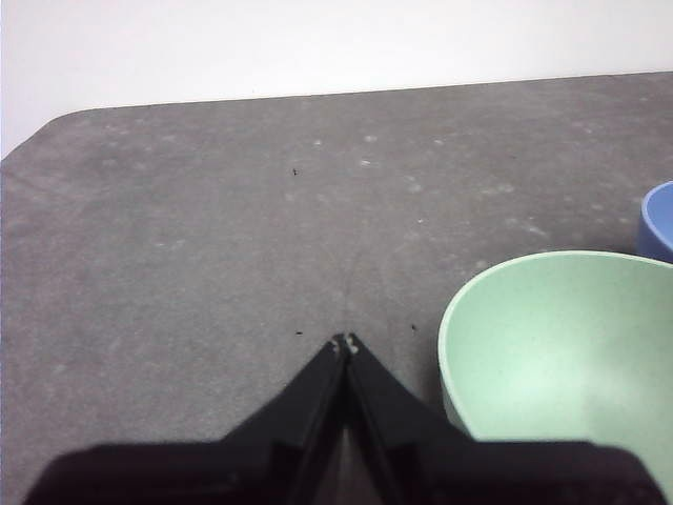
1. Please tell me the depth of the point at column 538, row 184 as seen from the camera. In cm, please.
48 centimetres
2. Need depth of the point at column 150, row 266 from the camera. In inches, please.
15 inches
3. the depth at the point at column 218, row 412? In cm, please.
26 centimetres
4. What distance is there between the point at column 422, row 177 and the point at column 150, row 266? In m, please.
0.28 metres
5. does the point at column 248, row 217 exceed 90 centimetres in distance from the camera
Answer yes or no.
no
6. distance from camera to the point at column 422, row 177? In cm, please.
51 centimetres
